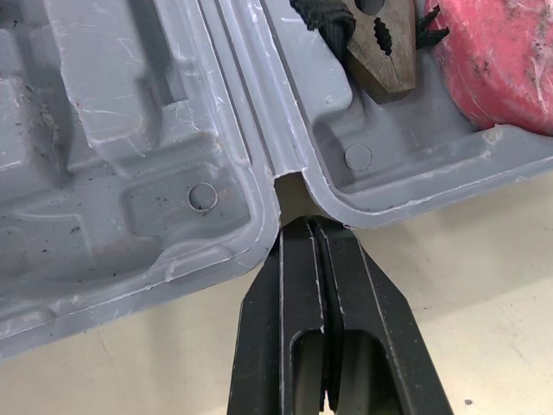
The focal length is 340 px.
Question: In this photo, does pixel [401, 184] lie less than 40 mm from the point the shot was taken from? Answer in JSON.
Answer: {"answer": false}

Question: Distance from pixel [119, 121] to pixel [308, 185]? (Unit: mm) A rough figure will do. Answer in JSON.
Answer: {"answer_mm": 50}

Question: Pixel [524, 275] is it farther from camera than pixel [309, 254]? Answer in JSON.
Answer: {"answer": true}

